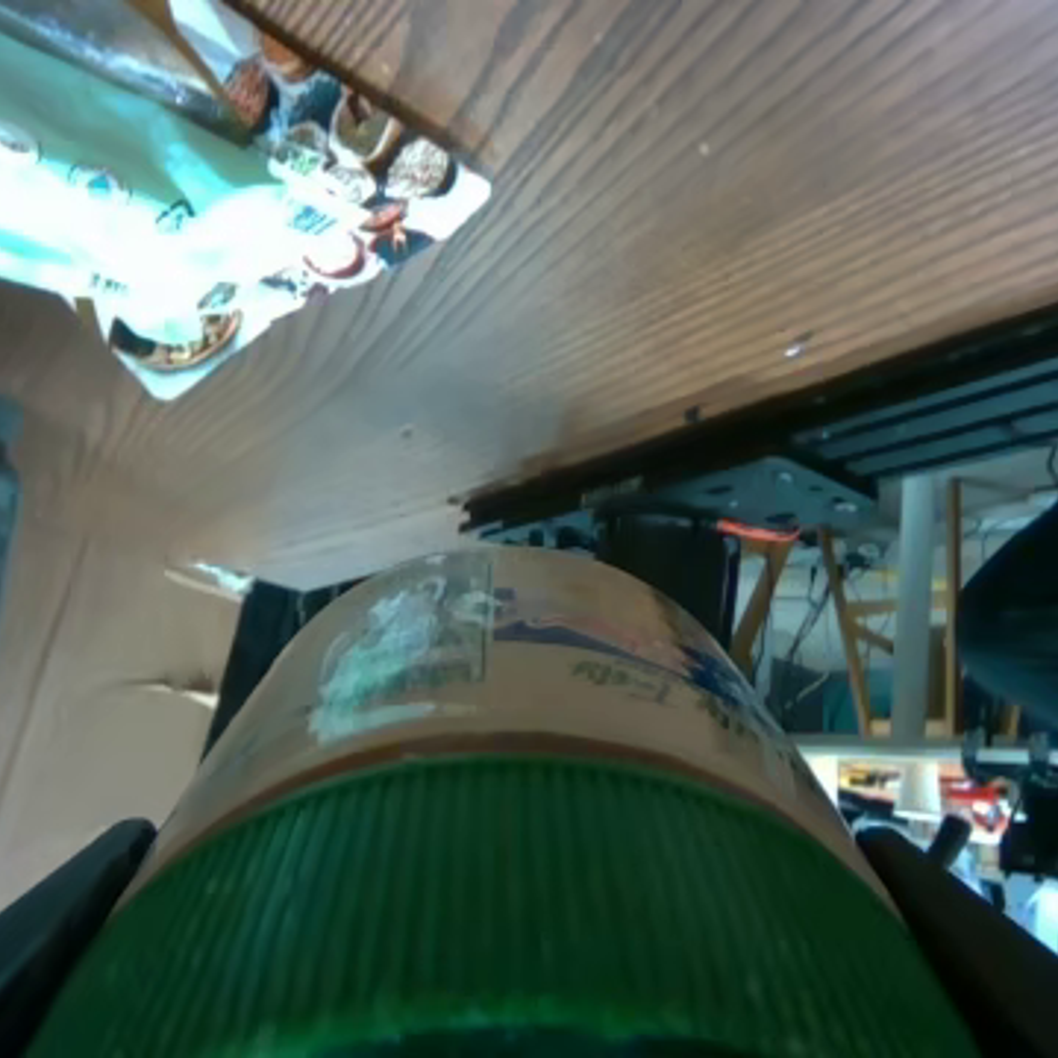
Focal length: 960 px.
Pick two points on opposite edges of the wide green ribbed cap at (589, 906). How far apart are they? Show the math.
Actual span ≈ 5.4 cm
Edges: (124, 906), (880, 906)
Apparent span = 880 - 124 = 756 px
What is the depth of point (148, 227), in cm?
22.6
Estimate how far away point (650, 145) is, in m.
0.25
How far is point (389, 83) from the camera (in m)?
0.25
